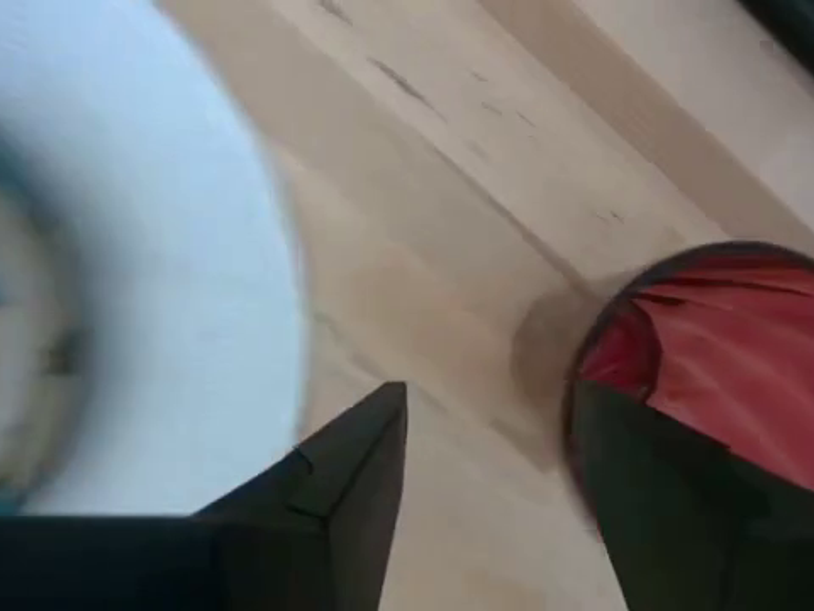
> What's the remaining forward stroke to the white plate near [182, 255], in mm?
124 mm
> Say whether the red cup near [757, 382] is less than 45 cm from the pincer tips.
yes
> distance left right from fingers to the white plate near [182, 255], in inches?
left 4.6 in
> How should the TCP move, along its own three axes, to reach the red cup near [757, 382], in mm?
right 138 mm / down 67 mm / forward 131 mm
